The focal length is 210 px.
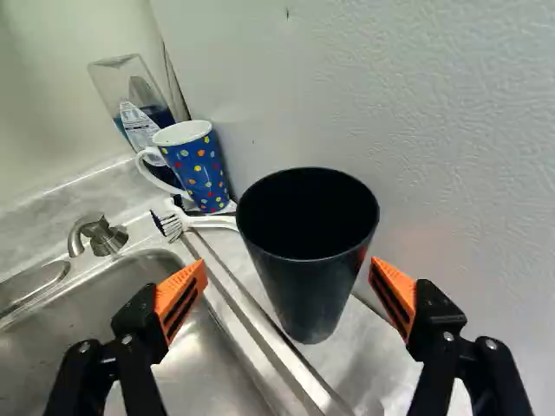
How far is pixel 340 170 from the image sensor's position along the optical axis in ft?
0.587

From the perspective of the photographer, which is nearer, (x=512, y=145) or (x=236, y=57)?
(x=512, y=145)

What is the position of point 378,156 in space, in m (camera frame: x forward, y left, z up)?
(0.146, -0.066, 0.042)

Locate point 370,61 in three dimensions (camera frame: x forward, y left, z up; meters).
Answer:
(0.119, -0.049, 0.090)

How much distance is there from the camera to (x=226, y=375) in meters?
0.217

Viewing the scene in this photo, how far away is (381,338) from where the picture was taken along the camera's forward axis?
0.223m

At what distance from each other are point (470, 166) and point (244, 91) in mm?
214

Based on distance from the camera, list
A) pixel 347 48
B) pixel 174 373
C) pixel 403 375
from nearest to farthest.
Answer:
pixel 347 48, pixel 403 375, pixel 174 373

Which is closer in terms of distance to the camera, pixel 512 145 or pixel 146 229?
pixel 512 145

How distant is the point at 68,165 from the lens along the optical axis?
349 mm

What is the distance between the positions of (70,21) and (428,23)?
0.452m

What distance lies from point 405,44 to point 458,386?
0.925 feet

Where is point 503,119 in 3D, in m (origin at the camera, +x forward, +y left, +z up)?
(0.091, -0.099, 0.044)

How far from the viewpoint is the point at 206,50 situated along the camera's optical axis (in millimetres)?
239

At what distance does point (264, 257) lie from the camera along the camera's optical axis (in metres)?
0.111

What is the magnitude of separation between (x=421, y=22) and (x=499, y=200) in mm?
97

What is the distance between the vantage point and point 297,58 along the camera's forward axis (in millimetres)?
155

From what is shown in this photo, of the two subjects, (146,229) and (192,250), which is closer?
(192,250)

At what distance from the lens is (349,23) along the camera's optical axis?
118 mm

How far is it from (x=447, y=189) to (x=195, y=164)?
30.8cm

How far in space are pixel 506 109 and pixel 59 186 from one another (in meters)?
0.541

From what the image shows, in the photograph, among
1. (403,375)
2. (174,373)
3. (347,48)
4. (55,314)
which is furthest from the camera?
(55,314)

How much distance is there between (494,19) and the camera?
3.04 inches
